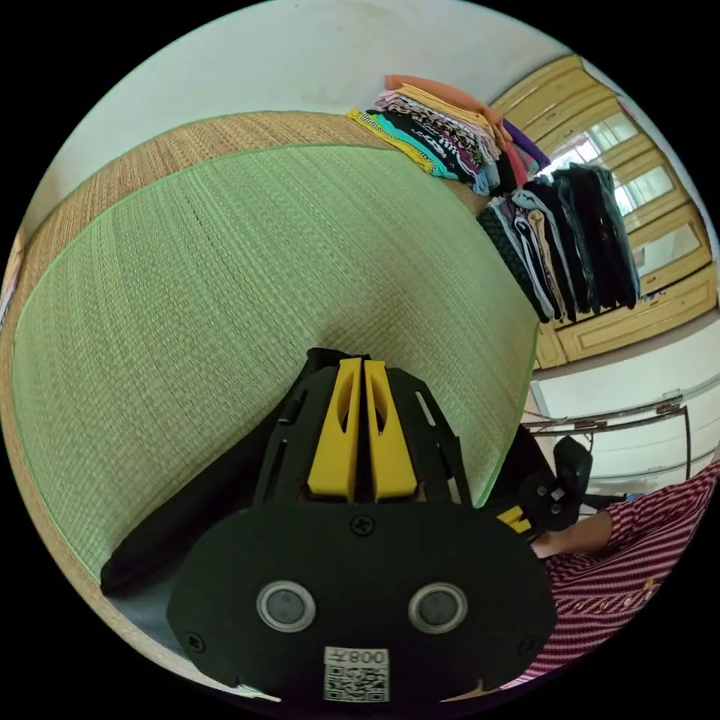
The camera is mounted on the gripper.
- Is the surface at (373, 236) nearer to the camera than the surface at (511, 316), or the other way round? Reply in plain English.
- Of the surface at (511, 316) and the surface at (373, 236), the lower depth value goes to the surface at (373, 236).
- Estimate the distance between the camera and the surface at (527, 289). [cm] No need to be exact. Reply in plain English.
- Seen from the camera, the surface at (527, 289) lies at a depth of 48 cm.
- The surface at (408, 325) or the surface at (432, 270): which one is farther away from the camera? Reply in plain English.
- Of the two, the surface at (408, 325) and the surface at (432, 270), the farther is the surface at (432, 270).
- Give an estimate of the distance between the surface at (436, 343) and the surface at (527, 289). [cm] No need to be exact. Reply in plain English.
- The 3D distance between the surface at (436, 343) and the surface at (527, 289) comes to 49 cm.
